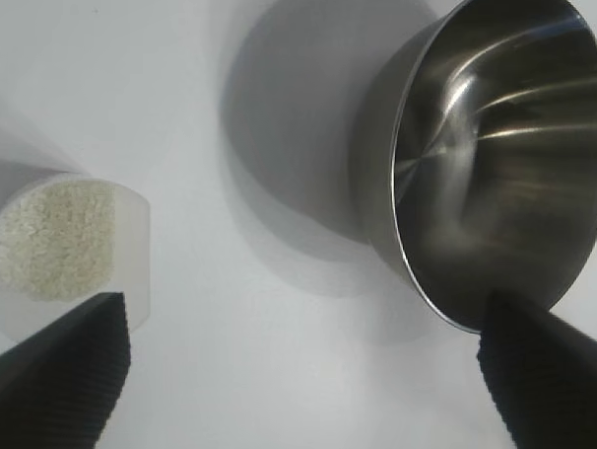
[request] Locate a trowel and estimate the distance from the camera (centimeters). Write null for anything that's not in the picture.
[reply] null
